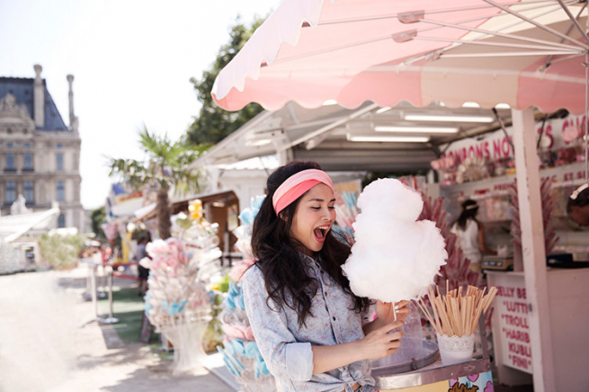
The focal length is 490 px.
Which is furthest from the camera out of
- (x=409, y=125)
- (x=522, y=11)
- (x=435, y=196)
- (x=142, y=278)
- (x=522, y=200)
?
(x=142, y=278)

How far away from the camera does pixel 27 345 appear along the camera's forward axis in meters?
4.06

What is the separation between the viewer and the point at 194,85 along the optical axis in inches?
749

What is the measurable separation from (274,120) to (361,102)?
7.42 ft

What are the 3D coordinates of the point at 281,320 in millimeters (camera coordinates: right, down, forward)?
(-42, 411, 1622)

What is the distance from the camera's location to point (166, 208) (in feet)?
27.2

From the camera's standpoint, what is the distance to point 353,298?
1.76 metres

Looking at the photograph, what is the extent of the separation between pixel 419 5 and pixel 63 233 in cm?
4261

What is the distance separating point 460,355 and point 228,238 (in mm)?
11770

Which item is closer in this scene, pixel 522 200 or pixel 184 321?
pixel 522 200

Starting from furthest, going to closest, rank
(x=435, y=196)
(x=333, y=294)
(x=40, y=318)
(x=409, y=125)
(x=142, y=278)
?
1. (x=142, y=278)
2. (x=435, y=196)
3. (x=409, y=125)
4. (x=40, y=318)
5. (x=333, y=294)

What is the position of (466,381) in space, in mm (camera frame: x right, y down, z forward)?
(613, 663, 1755)

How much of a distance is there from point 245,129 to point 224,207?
9.27 metres

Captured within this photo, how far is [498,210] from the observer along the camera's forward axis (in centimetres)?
734

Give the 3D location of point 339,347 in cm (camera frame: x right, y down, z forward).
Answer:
(14, 48, 156)

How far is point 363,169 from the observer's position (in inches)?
282

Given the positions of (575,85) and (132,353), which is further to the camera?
(132,353)

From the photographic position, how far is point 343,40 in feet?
9.32

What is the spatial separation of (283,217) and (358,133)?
4.76 meters

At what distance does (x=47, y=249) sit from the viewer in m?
15.6

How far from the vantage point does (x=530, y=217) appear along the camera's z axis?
3449 mm

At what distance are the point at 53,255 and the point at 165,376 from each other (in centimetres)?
1562

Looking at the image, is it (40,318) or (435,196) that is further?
(435,196)
